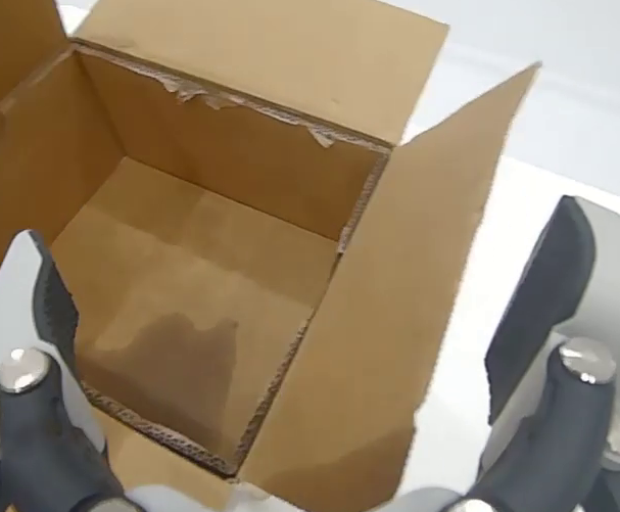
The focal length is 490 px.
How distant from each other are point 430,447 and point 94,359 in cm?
28.5

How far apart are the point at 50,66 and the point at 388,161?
29.6 centimetres

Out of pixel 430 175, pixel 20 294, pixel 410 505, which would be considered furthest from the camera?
pixel 430 175

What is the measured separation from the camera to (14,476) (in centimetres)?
7.3

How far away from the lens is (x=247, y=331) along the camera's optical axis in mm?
445

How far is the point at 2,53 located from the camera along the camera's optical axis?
347mm

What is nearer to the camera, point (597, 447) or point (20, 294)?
point (597, 447)

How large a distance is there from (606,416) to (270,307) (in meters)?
0.391

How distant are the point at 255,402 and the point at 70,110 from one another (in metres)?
0.303

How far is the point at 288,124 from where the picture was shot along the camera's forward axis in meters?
0.367

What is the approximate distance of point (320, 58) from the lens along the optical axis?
0.362m

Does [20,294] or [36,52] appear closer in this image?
[20,294]

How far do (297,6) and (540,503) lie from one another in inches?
15.18

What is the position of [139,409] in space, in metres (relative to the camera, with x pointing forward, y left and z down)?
(0.418, 0.138, 0.125)

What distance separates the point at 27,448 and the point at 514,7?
6.373ft

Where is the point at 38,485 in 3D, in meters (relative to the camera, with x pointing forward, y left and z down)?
(0.071, 0.037, 0.031)

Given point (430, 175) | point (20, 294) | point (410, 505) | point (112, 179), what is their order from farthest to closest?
point (112, 179), point (430, 175), point (20, 294), point (410, 505)

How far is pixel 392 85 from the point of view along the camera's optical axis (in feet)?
1.156

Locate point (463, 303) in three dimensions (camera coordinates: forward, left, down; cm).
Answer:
(45.6, -13.6, 4.7)

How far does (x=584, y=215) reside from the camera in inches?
3.58

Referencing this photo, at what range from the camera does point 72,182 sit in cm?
47.6

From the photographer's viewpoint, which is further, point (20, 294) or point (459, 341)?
point (459, 341)

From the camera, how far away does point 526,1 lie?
1.648 meters
